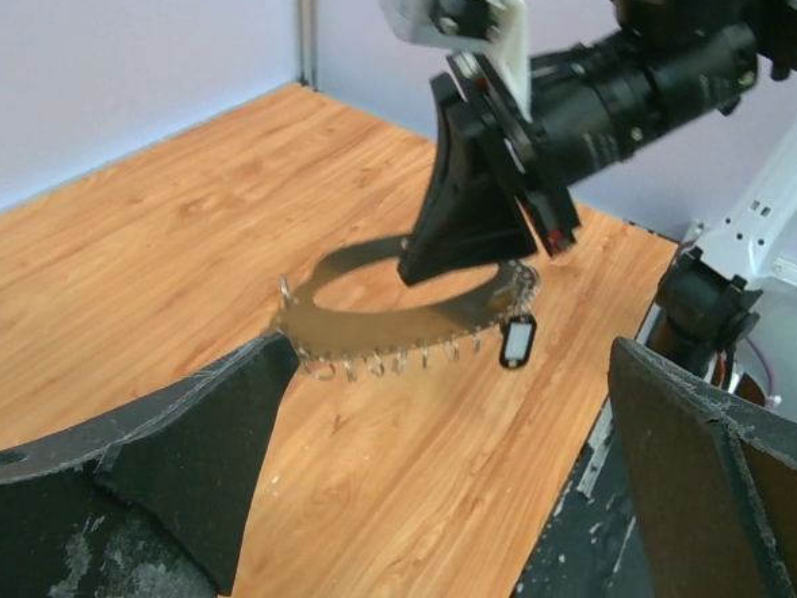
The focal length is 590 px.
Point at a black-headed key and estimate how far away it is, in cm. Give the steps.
Location: (517, 342)
Endpoints: (515, 368), (521, 315)
Size in the image = √((521 − 515)² + (368 − 315)²) = 53 px
Real size ≈ 3.7 cm
Distance from the camera = focal length × real size ÷ size in the image = 590 × 3.7 ÷ 53 = 41.2 cm
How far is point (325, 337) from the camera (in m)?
0.36
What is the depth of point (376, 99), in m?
1.05
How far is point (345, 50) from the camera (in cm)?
102.4
